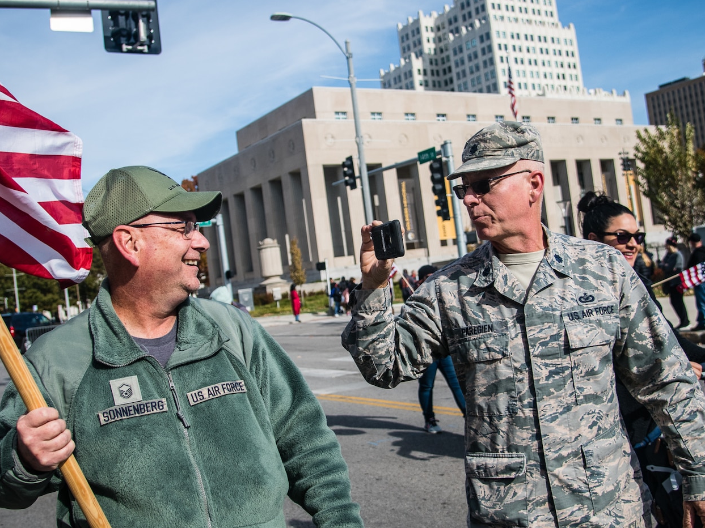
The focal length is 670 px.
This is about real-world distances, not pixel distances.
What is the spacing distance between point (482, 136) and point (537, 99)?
75.9 metres

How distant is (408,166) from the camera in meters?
64.3

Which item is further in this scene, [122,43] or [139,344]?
[122,43]

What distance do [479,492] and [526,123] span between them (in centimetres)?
150

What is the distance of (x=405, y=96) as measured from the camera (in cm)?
6729

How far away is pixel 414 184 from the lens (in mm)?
61640

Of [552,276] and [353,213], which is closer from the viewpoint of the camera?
[552,276]

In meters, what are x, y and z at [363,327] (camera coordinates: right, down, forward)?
(0.04, 0.24, 2.49)

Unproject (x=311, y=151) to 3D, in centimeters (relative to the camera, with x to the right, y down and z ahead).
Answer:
(-362, -983, 5806)

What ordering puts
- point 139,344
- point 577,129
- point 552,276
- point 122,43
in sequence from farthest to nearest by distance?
point 577,129 > point 122,43 > point 552,276 > point 139,344

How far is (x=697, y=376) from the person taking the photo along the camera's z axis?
128 inches

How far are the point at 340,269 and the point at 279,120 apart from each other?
21700 millimetres

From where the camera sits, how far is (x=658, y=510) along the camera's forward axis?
3058 mm

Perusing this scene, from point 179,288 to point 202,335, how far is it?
170mm

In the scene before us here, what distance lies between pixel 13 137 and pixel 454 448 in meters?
5.29

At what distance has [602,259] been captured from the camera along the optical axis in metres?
2.62

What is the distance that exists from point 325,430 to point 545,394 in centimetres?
80

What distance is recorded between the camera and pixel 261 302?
51743 millimetres

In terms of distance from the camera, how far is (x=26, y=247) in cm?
298

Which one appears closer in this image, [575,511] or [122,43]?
[575,511]

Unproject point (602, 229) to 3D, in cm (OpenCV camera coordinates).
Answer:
(141, -19, 377)

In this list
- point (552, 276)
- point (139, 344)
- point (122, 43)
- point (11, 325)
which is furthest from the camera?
point (11, 325)

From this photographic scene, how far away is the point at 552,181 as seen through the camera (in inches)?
2822
